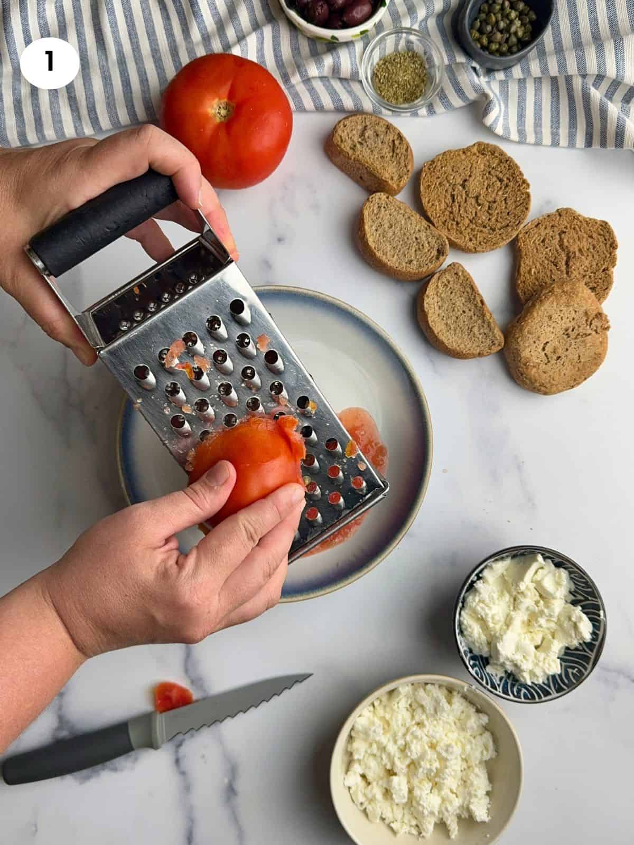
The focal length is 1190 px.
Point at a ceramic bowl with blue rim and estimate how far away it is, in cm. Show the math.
Location: (346, 384)
Endpoints: (178, 534), (414, 372)
Size in the image = √((414 − 178)² + (534 − 372)²) = 286 px
Real size ≈ 19.4 cm
Depth = focal length × real size / size in the image = 1190 × 19.4 / 286 = 80.7 cm
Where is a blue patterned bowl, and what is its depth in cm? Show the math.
Location: (569, 657)
Endpoints: (503, 696), (579, 566)
Size in the image = √((579 − 503)² + (696 − 566)²) = 151 px
Real size ≈ 10.0 cm
Depth = focal length × real size / size in the image = 1190 × 10.0 / 151 = 78.8 cm
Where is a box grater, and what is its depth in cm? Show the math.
Location: (204, 349)
Endpoints: (72, 214), (359, 515)
Size in the image = √((359 − 72)² + (515 − 214)²) = 416 px
Real size ≈ 24.2 cm
Depth = focal length × real size / size in the image = 1190 × 24.2 / 416 = 69.2 cm
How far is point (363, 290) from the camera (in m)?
0.85
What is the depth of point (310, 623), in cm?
82.3
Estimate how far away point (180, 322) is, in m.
0.68
